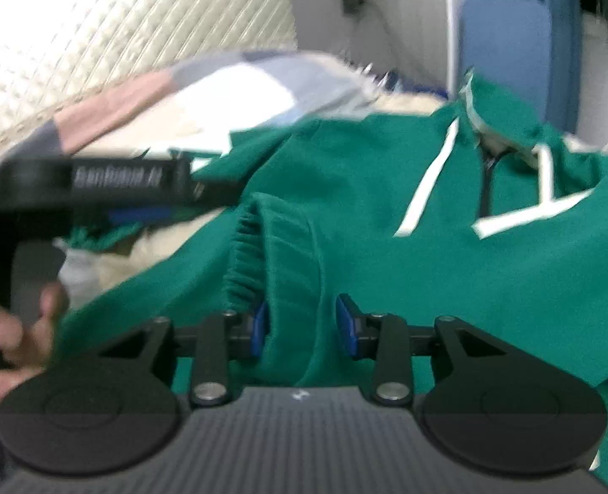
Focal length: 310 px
Which has the lower depth value, pixel (389, 206) or pixel (531, 432)? Format: JSON
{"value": "pixel (531, 432)"}
Estimate the distance between the camera and pixel (430, 71). (in millimeters) No need to be exact. Format: JSON
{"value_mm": 1100}
I want to know how far pixel (522, 61) is from the camera. (in millimeters) No need to be exact. Format: JSON
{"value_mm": 805}
Estimate depth: pixel (287, 52). (in millimeters) No need to be exact. Format: JSON
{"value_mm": 677}
From this vantage point, how far off is pixel (505, 102) (millimeters)? No need to be exact. Format: JSON
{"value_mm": 423}
please estimate depth for pixel (415, 3)
(in millimeters) No need to be exact. Format: JSON
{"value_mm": 944}
Calculate the distance from pixel (389, 206) to pixel (505, 102). (in millimeters) No need to be exact. Format: JSON
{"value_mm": 368}
